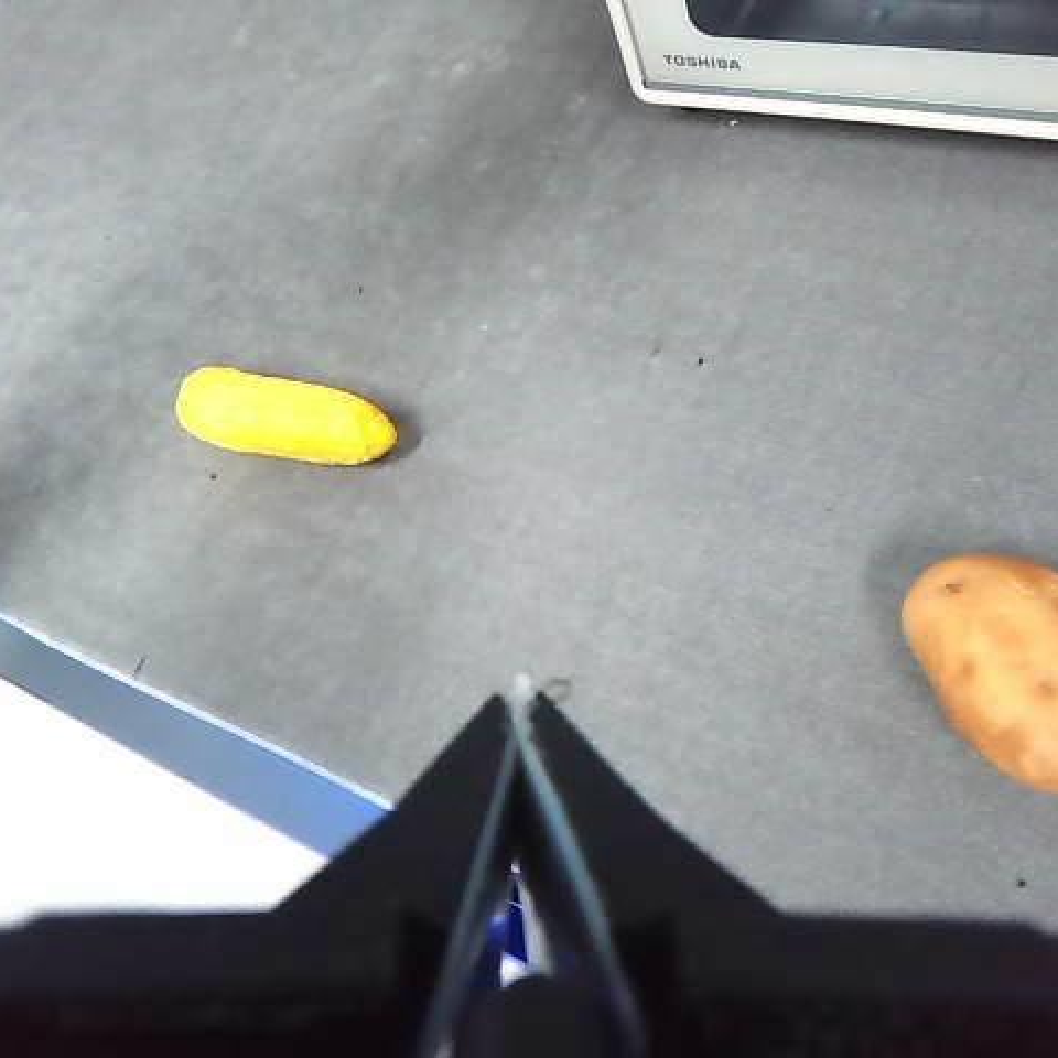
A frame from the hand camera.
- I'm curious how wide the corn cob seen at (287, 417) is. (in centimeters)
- approximately 4.0 cm
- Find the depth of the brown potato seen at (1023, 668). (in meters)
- approximately 0.338 m
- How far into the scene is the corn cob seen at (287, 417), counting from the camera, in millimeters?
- approximately 513 mm
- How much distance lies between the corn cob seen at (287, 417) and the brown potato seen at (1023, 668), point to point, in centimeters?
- approximately 35.5 cm
